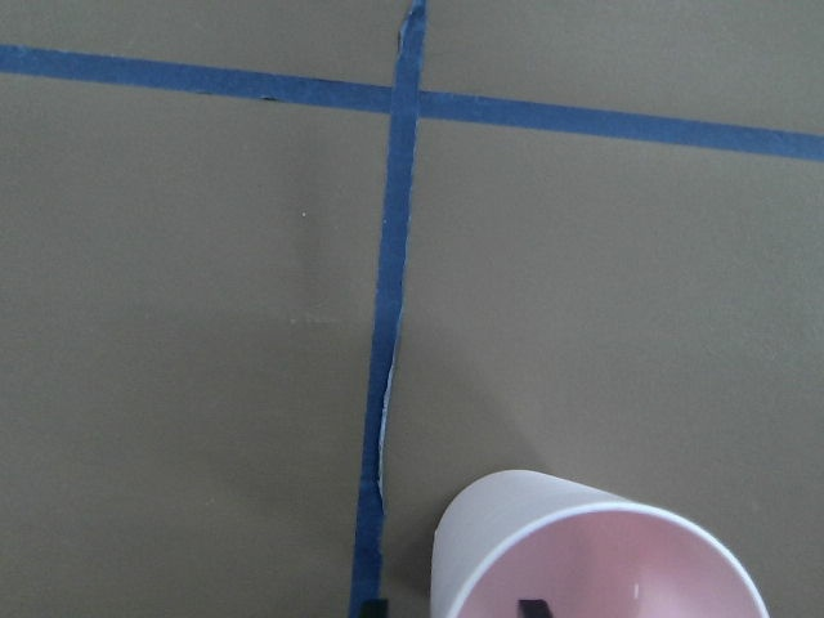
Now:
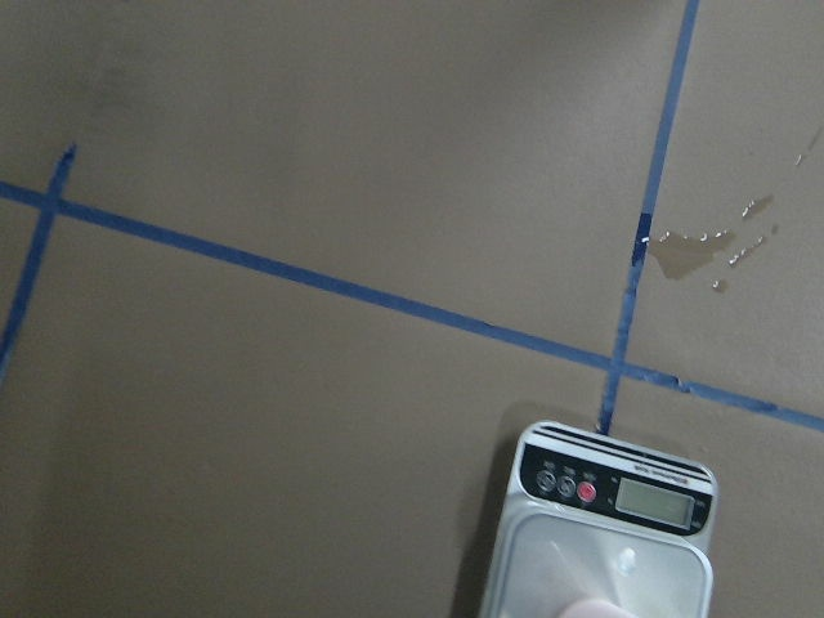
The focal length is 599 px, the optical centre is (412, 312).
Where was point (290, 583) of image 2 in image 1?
out of view
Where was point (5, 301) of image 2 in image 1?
[367, 286]
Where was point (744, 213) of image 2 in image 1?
out of view
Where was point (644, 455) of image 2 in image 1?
out of view
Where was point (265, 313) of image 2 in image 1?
[796, 225]
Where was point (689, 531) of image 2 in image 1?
out of view
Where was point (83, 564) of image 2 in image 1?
out of view
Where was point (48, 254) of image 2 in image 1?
[419, 188]
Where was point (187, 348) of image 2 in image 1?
[684, 310]
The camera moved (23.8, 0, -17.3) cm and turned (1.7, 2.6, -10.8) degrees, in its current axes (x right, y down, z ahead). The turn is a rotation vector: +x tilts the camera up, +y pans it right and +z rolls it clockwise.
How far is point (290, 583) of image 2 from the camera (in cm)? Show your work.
In image 1: out of view, so can't triangulate
Depth ≈ 39.8 cm
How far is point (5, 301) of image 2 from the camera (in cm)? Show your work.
In image 1: (367, 286)
Lens distortion: small
Corrected for the turn = (367, 286) rotated by (-1.7, -2.6, 10.8) degrees = (344, 293)
Disparity in x = 344 - 5 = 339 px
Pixels from centre = 344 - 412 = -68 px
Depth = (focal length · move right - pixels from centre · move ahead) / disparity = (599 · 23.8 - (-68) · (-17.3)) / 339 = (14256.2 - 1176.4) / 339 = 13079.8 / 339 = 38.6 cm
